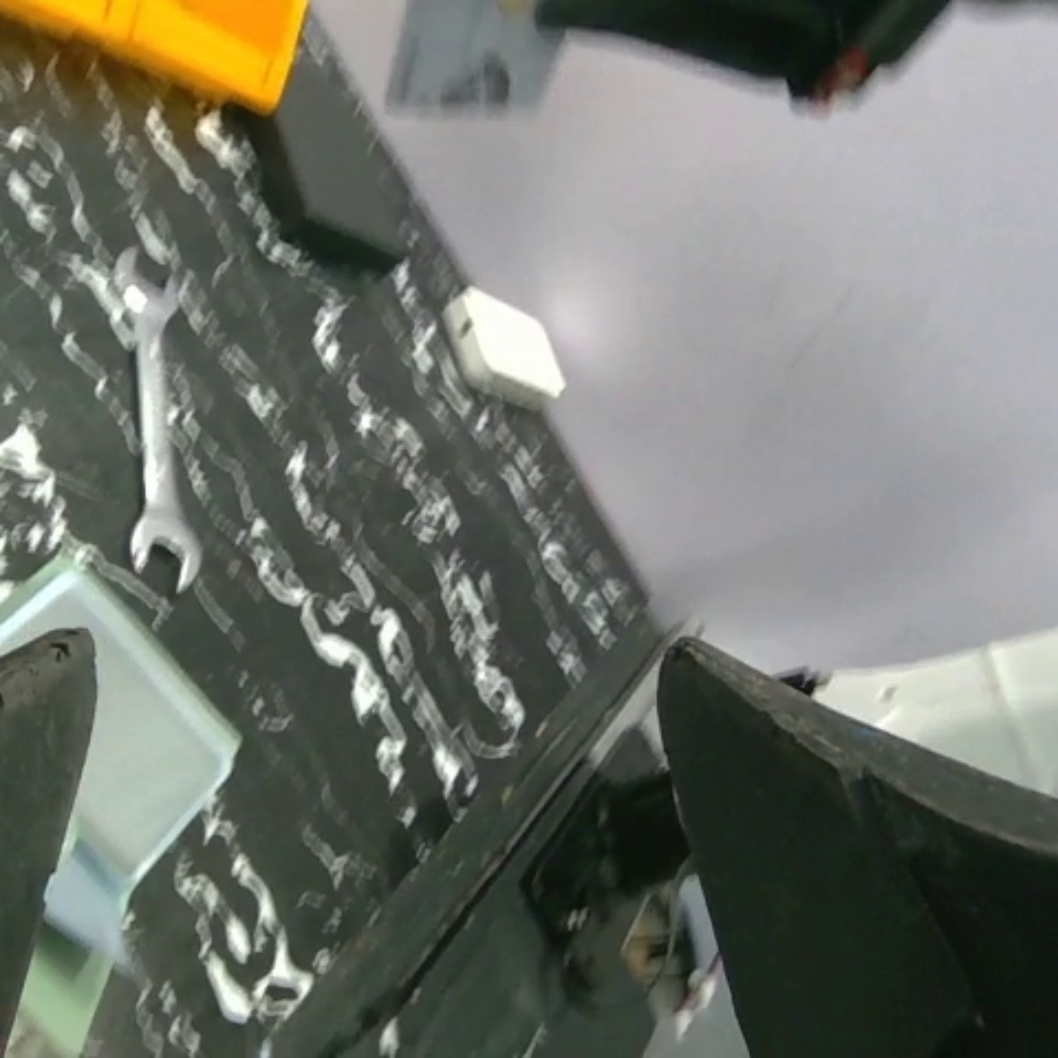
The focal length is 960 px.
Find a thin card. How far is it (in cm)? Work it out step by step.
Pixel: (472, 60)
Edge pixels: (395, 56), (558, 56)
Span in the image = 558 - 395 = 163 px
Real span: about 5.0 cm
Depth = focal length * real span / span in the image = 960 * 5.0 / 163 = 29.4 cm
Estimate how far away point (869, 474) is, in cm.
70.8
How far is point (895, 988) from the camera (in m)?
0.08
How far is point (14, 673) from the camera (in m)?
0.12
